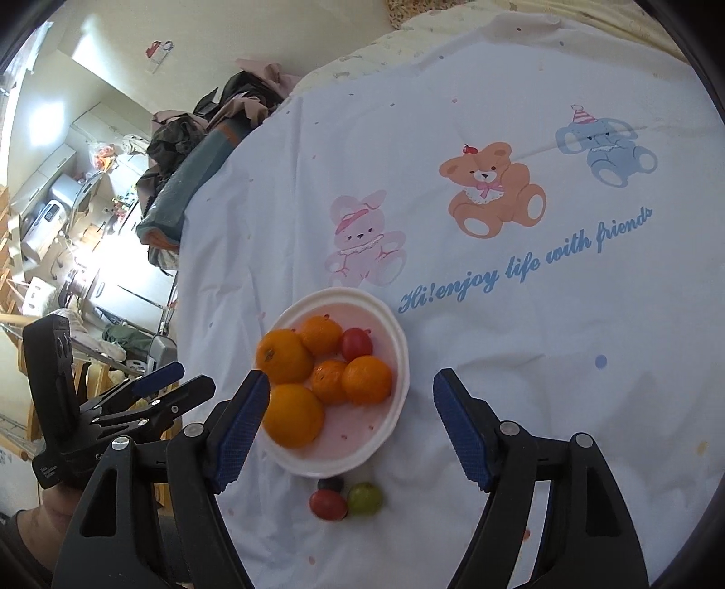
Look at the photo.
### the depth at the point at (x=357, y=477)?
0.218 m

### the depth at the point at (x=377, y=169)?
0.368 m

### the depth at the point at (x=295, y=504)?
0.230 m

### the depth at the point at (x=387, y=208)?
0.331 m

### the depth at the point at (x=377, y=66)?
0.579 m

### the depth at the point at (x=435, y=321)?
0.240 m

